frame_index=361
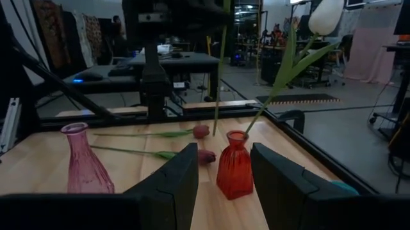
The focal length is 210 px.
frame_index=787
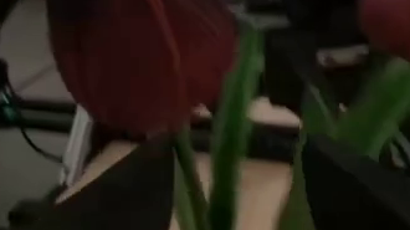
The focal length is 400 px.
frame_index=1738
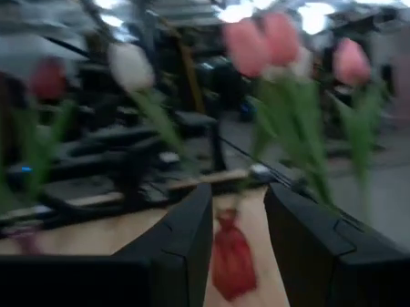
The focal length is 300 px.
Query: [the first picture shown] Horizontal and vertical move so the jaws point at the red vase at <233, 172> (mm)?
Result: Right 35 millimeters, down 157 millimeters
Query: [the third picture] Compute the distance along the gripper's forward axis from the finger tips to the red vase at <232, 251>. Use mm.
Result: 217 millimeters
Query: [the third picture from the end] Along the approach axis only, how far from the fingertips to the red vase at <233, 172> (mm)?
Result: 197 millimeters
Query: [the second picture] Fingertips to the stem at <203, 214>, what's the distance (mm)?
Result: 37 millimeters
